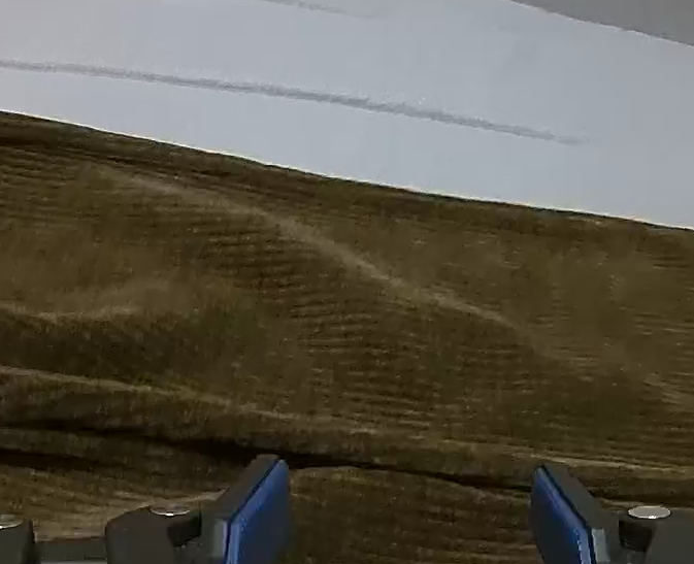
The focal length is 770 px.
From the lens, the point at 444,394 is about 362 mm away.
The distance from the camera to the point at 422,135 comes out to 589 mm.
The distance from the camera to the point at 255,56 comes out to 652 mm.
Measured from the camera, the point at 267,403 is 336 mm away.
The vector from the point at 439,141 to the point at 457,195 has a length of 75 mm.
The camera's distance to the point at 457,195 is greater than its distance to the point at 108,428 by 219 mm.
